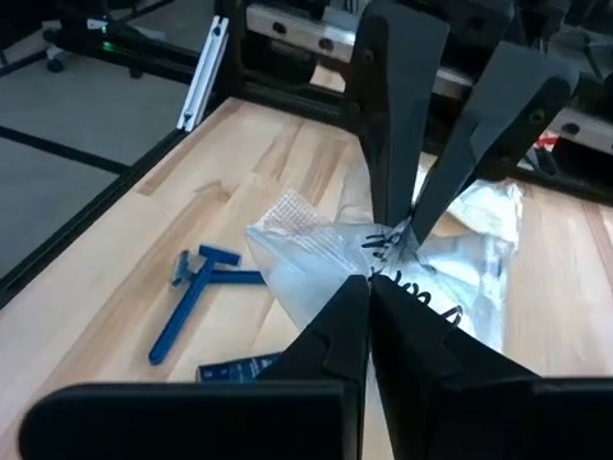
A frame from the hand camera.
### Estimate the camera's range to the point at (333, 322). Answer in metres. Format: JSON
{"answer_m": 0.076}

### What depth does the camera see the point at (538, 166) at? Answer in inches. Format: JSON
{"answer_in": 21.3}

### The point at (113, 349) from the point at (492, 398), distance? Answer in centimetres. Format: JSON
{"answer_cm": 32.3}

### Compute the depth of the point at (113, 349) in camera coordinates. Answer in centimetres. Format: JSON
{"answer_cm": 31.4}

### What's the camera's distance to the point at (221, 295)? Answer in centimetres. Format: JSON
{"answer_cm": 35.8}

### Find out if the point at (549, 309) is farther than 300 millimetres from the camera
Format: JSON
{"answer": true}

